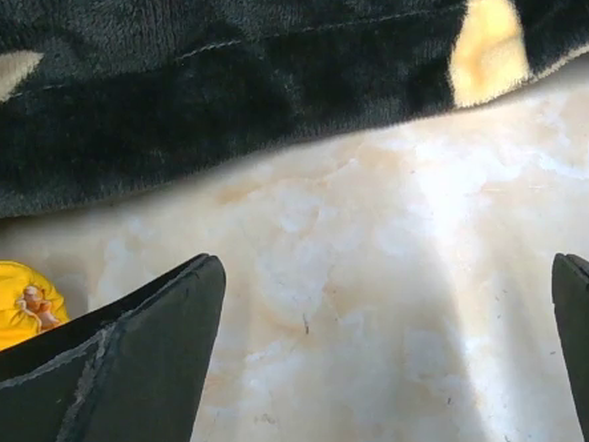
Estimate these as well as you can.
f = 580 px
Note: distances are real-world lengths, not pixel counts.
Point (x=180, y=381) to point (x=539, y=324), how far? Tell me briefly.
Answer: Straight-line distance, point (x=180, y=381) to point (x=539, y=324): 12.0 cm.
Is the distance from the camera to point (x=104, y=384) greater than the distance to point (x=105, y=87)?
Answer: nope
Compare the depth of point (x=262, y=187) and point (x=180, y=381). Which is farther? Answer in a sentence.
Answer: Looking at point (x=262, y=187) and point (x=180, y=381), the one further back is point (x=262, y=187).
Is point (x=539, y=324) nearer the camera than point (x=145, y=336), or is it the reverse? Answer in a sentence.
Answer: Of the two, point (x=539, y=324) and point (x=145, y=336), the one nearest the camera is point (x=145, y=336).
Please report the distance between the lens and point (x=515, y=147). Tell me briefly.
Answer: In camera coordinates, point (x=515, y=147) has a depth of 21.3 cm.
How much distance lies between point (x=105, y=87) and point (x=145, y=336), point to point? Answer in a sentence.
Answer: The actual distance between point (x=105, y=87) and point (x=145, y=336) is close to 11.1 cm.
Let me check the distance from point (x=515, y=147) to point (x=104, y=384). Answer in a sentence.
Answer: The actual distance between point (x=515, y=147) and point (x=104, y=384) is close to 17.2 cm.
